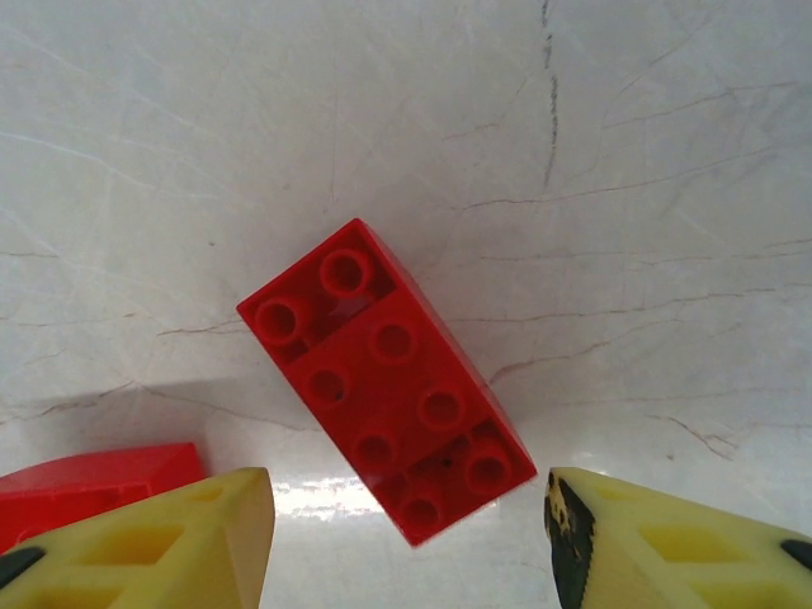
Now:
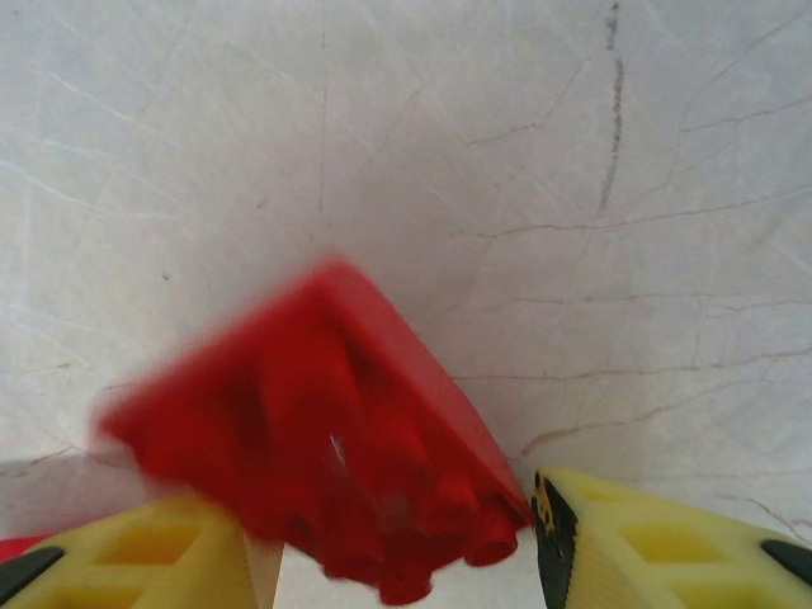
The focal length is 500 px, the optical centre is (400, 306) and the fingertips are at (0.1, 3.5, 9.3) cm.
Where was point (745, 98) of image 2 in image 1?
[648, 103]
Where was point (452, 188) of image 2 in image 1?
[431, 173]
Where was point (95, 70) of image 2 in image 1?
[164, 87]
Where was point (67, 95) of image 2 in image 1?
[142, 106]
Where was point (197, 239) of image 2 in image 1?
[237, 214]
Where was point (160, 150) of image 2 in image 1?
[211, 146]
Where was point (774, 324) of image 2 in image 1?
[681, 275]
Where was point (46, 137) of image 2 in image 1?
[124, 137]
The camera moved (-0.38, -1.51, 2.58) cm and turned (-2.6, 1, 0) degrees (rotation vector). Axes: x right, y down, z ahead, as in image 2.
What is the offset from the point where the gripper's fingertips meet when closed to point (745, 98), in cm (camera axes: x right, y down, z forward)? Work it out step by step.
In image 1: (648, 103)
Lens distortion: small
With the camera's turn undone = (648, 103) rotated by (2.6, -1, 0) degrees = (642, 78)
Parallax in x = 642 - 745 = -103 px
Pixels from centre = 642 - 400 = 242 px
Depth = (focal length * move right - pixels from centre * move ahead) / parallax = (500 * (-0.38) - 242 * 2.58) / (-103) = (-190 - 624.36) / (-103) = -814.36 / (-103) = 7.9 cm
Right of the camera = (x - centre x) * depth / focal length = (745 - 400) * 7.9 / 500 = 5.5 cm
Down from the camera = (y - centre y) * depth / focal length = (98 - 306) * 7.9 / 500 = -3.3 cm
Offset = (right, down, depth) - fingertips = (5.5, -3.3, 7.9) - (0.1, 3.5, 9.3) = (5.4, -6.8, -1.4) cm
Between the fingers? no
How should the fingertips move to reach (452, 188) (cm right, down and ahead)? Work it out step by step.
In image 1: (431, 173)
Lens distortion: small
With the camera's turn undone = (431, 173) rotated by (2.6, -1, 0) degrees = (423, 149)
Parallax in y = 149 - 188 = -39 px
Pixels from centre = 149 - 306 = -157 px
Depth = (focal length * move down - pixels from centre * move ahead) / parallax = (500 * (-1.51) - (-157) * 2.58) / (-39) = (-755 - (-405.06)) / (-39) = -349.94 / (-39) = 9.0 cm
Right of the camera = (x - centre x) * depth / focal length = (452 - 400) * 9.0 / 500 = 0.9 cm
Down from the camera = (y - centre y) * depth / focal length = (188 - 306) * 9.0 / 500 = -2.1 cm
Offset = (right, down, depth) - fingertips = (0.9, -2.1, 9.0) - (0.1, 3.5, 9.3) = (0.8, -5.6, -0.3) cm
Between the fingers? no
